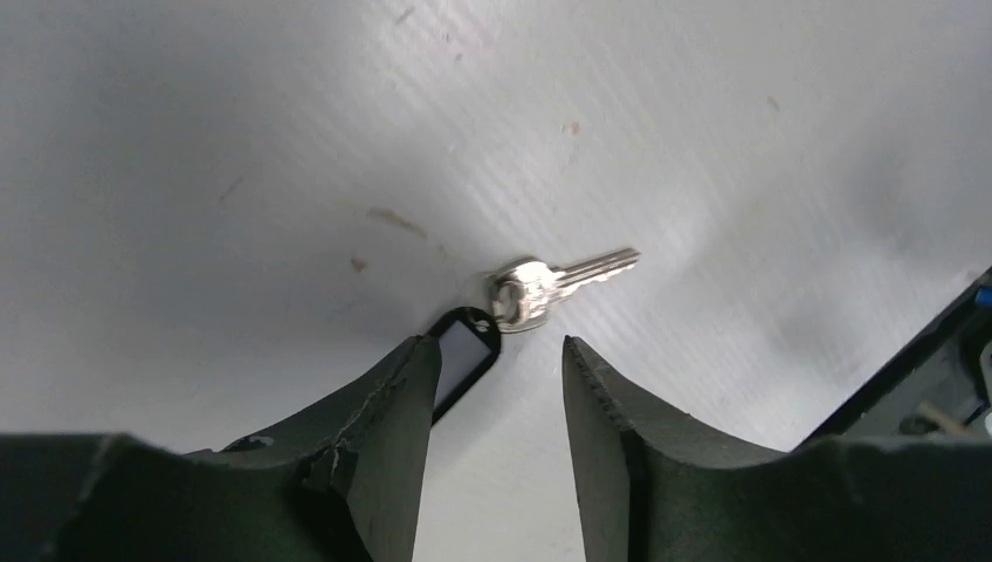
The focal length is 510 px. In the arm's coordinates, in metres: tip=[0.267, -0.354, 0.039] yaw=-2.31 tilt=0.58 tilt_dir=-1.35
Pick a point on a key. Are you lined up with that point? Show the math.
Key: pixel (550, 285)
Where the gripper would land: (483, 329)
Gap right in the image ≈ 0.023 m
Gap up in the image ≈ 0.012 m
Image right, in the arm's axes = (cos(yaw), sin(yaw)) = (cos(-2.31), sin(-2.31)) = (-0.674, -0.739)
Image up, in the arm's axes = (-sin(yaw), cos(yaw)) = (0.739, -0.674)
Move = gap right · image right + gap up · image up = 0.023 · (-0.674, -0.739) + 0.012 · (0.739, -0.674) = (-0.007, -0.025) m
Target = tip + move = (0.267, -0.354) + (-0.007, -0.025) = (0.260, -0.379) m
Distance to move = √((-0.007)² + (-0.025)²) = 0.026 m
Lined up (within 0.02 m)? 0.026 ≥ 0.02, so no
